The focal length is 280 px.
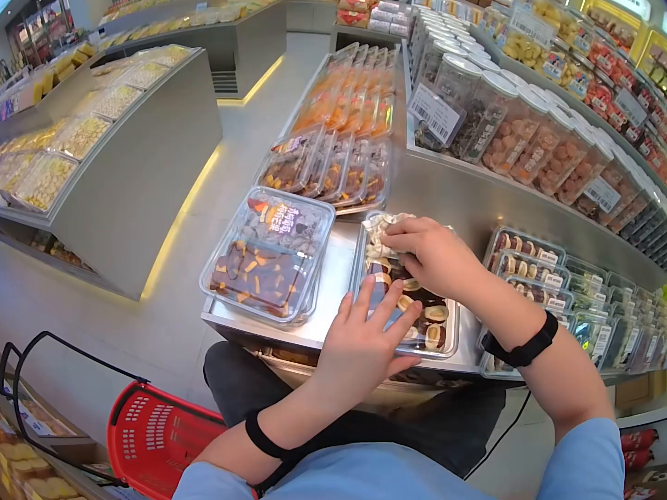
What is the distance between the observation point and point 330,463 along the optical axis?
0.321 metres

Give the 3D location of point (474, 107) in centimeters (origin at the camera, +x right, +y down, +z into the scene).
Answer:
(20.8, -21.1, 34.2)

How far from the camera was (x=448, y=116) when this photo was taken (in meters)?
0.340

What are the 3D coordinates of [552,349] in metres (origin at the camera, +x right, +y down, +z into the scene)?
(0.236, 0.102, 0.222)

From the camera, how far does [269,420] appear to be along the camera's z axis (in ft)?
0.974

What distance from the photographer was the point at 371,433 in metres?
0.478

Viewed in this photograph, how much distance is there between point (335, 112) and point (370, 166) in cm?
19.3

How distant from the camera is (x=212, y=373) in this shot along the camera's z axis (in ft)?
1.842

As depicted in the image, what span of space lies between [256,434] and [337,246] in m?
0.368

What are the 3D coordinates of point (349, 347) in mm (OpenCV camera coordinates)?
(19, 110, 310)

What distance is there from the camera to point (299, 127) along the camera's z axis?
25.84 inches

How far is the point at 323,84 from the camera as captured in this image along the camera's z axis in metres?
0.779

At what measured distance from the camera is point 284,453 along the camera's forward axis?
1.247 ft

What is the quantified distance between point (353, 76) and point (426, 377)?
100.0cm

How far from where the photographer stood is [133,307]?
103.0 centimetres

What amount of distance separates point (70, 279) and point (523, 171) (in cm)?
169.8
